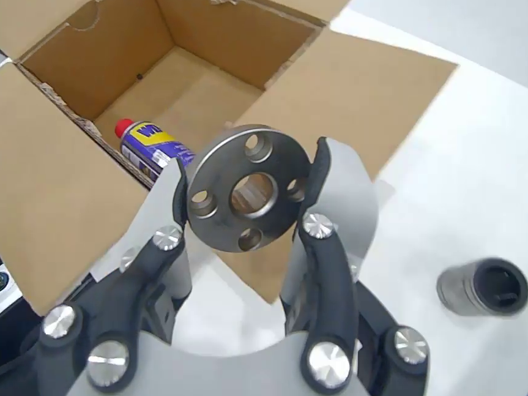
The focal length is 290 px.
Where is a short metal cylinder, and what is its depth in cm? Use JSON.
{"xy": [484, 287], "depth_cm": 24.6}
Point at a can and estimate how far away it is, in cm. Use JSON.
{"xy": [145, 143], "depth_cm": 37.7}
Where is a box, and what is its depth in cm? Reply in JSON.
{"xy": [199, 38], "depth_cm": 46.6}
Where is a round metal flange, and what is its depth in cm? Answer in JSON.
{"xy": [254, 201], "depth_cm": 12.7}
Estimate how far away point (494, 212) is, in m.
0.328
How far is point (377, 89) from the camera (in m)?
0.229
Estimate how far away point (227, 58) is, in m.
0.459
